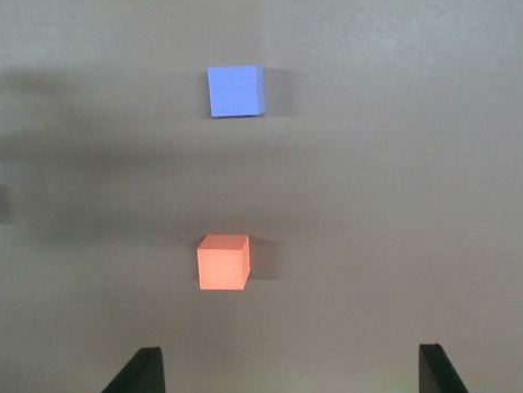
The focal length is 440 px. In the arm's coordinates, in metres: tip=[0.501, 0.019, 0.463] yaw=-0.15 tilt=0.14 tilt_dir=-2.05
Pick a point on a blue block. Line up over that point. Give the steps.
Blue block: at (236, 87)
Going straight down, the gripper lands at: (323, 155)
Error right in the picture ≈ -0.106 m
Error up in the picture ≈ 0.096 m
Picture right, in the arm's axes = (cos(yaw), sin(yaw)) = (cos(-0.15), sin(-0.15)) = (0.989, -0.149)
Picture up, in the arm's axes = (-sin(yaw), cos(yaw)) = (0.149, 0.989)
Move = error right · picture right + error up · picture up = -0.106 · (0.989, -0.149) + 0.096 · (0.149, 0.989) = (-0.091, 0.111) m
New position = tip + move = (0.501, 0.019) + (-0.091, 0.111) = (0.410, 0.130) m
Length of the move = √((-0.091)² + 0.111²) = 0.144 m
Lined up already (within 0.02 m)? 0.144 ≥ 0.02, so no
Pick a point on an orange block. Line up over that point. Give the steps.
Orange block: at (223, 254)
Going straight down, the gripper lands at: (323, 155)
Error right in the picture ≈ -0.137 m
Error up in the picture ≈ -0.125 m
Picture right, in the arm's axes = (cos(yaw), sin(yaw)) = (cos(-0.15), sin(-0.15)) = (0.989, -0.149)
Picture up, in the arm's axes = (-sin(yaw), cos(yaw)) = (0.149, 0.989)
Move = error right · picture right + error up · picture up = -0.137 · (0.989, -0.149) + (-0.125) · (0.149, 0.989) = (-0.154, -0.103) m
New position = tip + move = (0.501, 0.019) + (-0.154, -0.103) = (0.347, -0.084) m
Length of the move = √((-0.154)² + (-0.103)²) = 0.185 m
Lined up already (within 0.02 m)? 0.185 ≥ 0.02, so no
